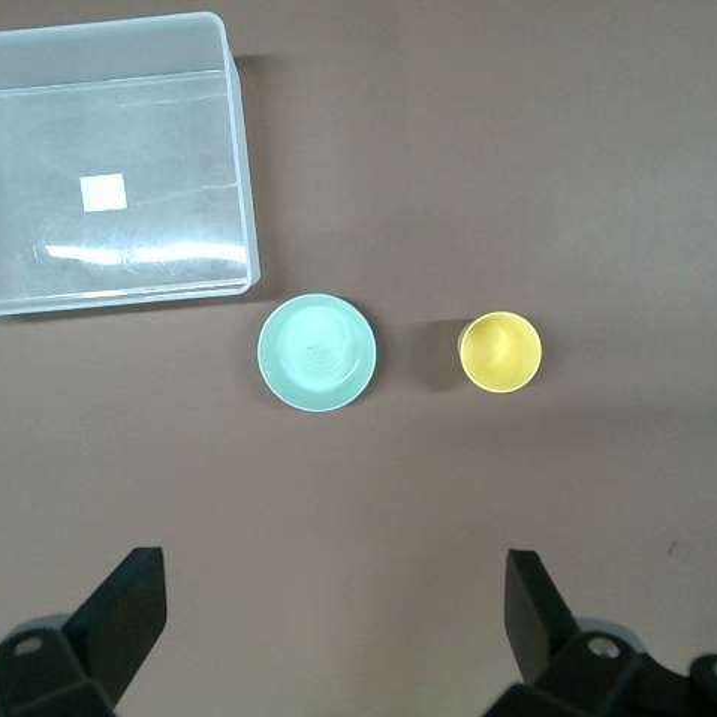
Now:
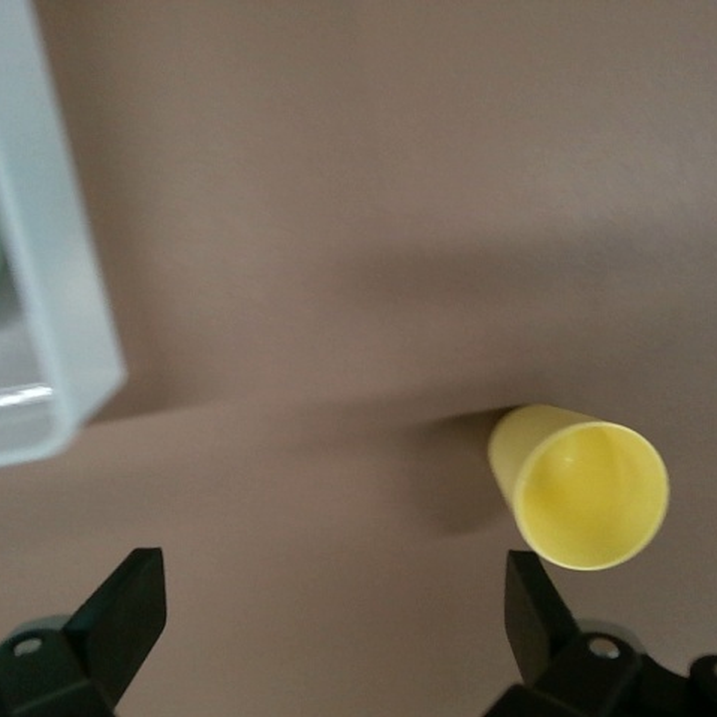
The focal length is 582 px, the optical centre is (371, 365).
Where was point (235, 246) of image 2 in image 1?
[327, 214]
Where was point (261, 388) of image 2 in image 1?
[332, 293]
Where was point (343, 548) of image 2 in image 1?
[369, 391]
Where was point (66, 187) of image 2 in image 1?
[246, 176]
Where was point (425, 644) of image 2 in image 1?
[412, 457]
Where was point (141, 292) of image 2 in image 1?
[274, 234]
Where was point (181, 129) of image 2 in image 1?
[305, 150]
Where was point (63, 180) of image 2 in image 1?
[245, 172]
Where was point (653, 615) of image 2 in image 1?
[551, 458]
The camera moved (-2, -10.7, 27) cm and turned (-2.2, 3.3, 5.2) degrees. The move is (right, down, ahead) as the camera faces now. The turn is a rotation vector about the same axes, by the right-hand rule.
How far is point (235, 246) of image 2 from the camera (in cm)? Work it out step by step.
Same point in image 1: (327, 214)
Lens distortion: small
Without the rotation = (327, 214) rotated by (2.2, -3.3, -5.2) degrees = (278, 195)
Parallax in y = 195 - 246 = -51 px
Pixels from centre = 195 - 365 = -170 px
Depth = (focal length · move down - pixels from centre · move ahead) / parallax = (582 · (-10.7) - (-170) · 27) / (-51) = (-6227.4 - (-4590)) / (-51) = -1637.4 / (-51) = 32.1 cm
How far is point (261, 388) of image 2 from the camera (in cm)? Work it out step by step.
Same point in image 1: (332, 293)
Lens distortion: small
Without the rotation = (332, 293) rotated by (2.2, -3.3, -5.2) degrees = (290, 275)
Parallax in y = 275 - 388 = -113 px
Pixels from centre = 275 - 365 = -90 px
Depth = (focal length · move down - pixels from centre · move ahead) / parallax = (582 · (-10.7) - (-90) · 27) / (-113) = (-6227.4 - (-2430)) / (-113) = -3797.4 / (-113) = 33.6 cm
